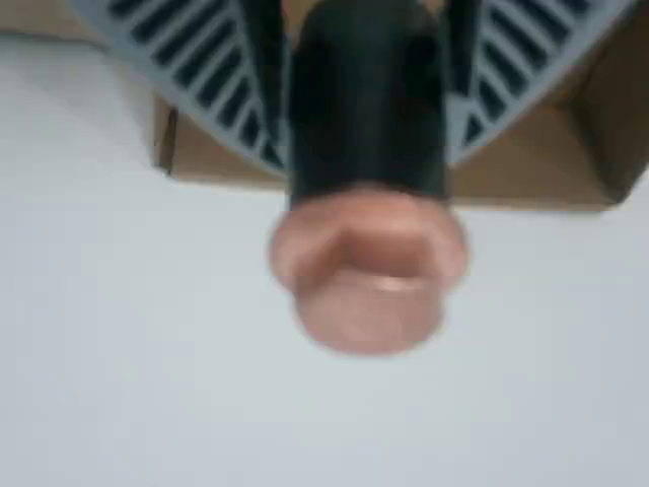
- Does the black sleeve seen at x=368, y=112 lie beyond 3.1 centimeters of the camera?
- Yes.
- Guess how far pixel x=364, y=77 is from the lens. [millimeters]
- Around 80 millimeters.
